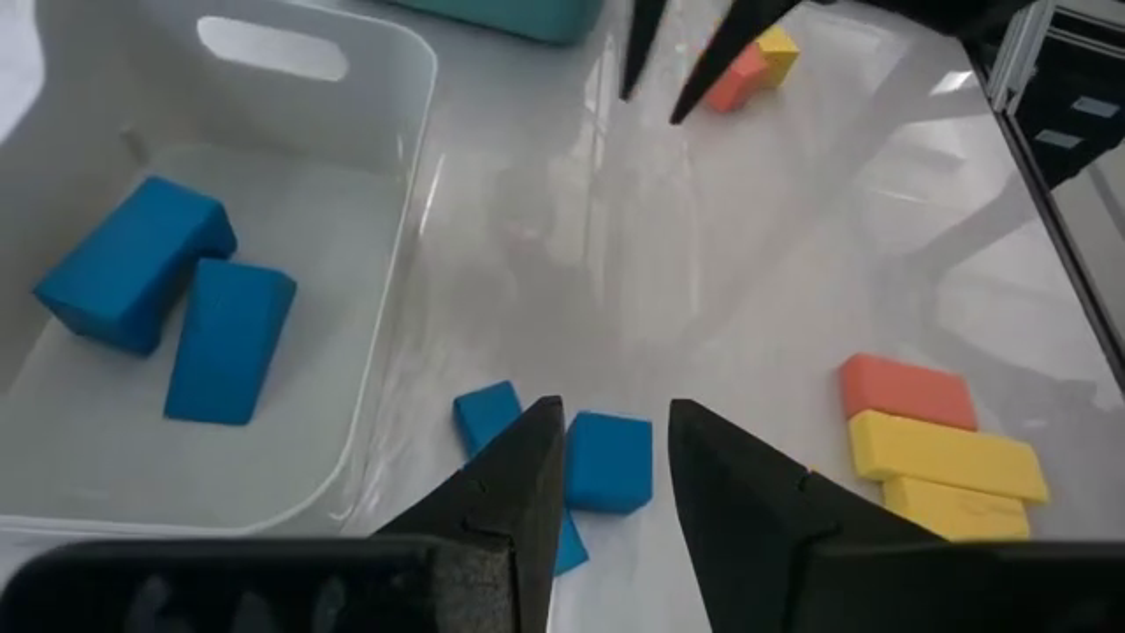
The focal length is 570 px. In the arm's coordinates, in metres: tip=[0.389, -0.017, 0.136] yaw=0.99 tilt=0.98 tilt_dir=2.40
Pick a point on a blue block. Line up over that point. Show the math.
Blue block: pixel (111, 291)
Where the gripper would land: (512, 573)
Error right in the picture ~ -0.155 m
Error up in the picture ~ 0.076 m
Picture right, in the arm's axes = (cos(yaw), sin(yaw)) = (cos(0.99), sin(0.99)) = (0.549, 0.836)
Picture up, in the arm's axes = (-sin(yaw), cos(yaw)) = (-0.836, 0.549)
Move = error right * picture right + error up * picture up = -0.155 * (0.549, 0.836) + 0.076 * (-0.836, 0.549) = (-0.149, -0.088) m
Goal = tip + move = (0.389, -0.017) + (-0.149, -0.088) = (0.240, -0.105) m
Length of the move = sqrt((-0.149)**2 + (-0.088)**2) = 0.173 m
Lined up before moving (within 0.02 m)? 0.173 >= 0.02, so no
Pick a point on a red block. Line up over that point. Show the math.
Red block: pixel (904, 389)
Where the gripper would land: (512, 573)
Error right in the picture ~ 0.192 m
Error up in the picture ~ 0.090 m
Picture right, in the arm's axes = (cos(yaw), sin(yaw)) = (cos(0.99), sin(0.99)) = (0.549, 0.836)
Picture up, in the arm's axes = (-sin(yaw), cos(yaw)) = (-0.836, 0.549)
Move = error right * picture right + error up * picture up = 0.192 * (0.549, 0.836) + 0.090 * (-0.836, 0.549) = (0.030, 0.210) m
Goal = tip + move = (0.389, -0.017) + (0.030, 0.210) = (0.419, 0.193) m
Length of the move = sqrt(0.030**2 + 0.210**2) = 0.212 m
Lined up before moving (within 0.02 m)? 0.212 >= 0.02, so no
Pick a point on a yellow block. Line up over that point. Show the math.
Yellow block: pixel (904, 447)
Where the gripper would land: (512, 573)
Error right in the picture ~ 0.186 m
Error up in the picture ~ 0.061 m
Picture right, in the arm's axes = (cos(yaw), sin(yaw)) = (cos(0.99), sin(0.99)) = (0.549, 0.836)
Picture up, in the arm's axes = (-sin(yaw), cos(yaw)) = (-0.836, 0.549)
Move = error right * picture right + error up * picture up = 0.186 * (0.549, 0.836) + 0.061 * (-0.836, 0.549) = (0.051, 0.189) m
Goal = tip + move = (0.389, -0.017) + (0.051, 0.189) = (0.440, 0.172) m
Length of the move = sqrt(0.051**2 + 0.189**2) = 0.196 m
Lined up before moving (within 0.02 m)? 0.196 >= 0.02, so no
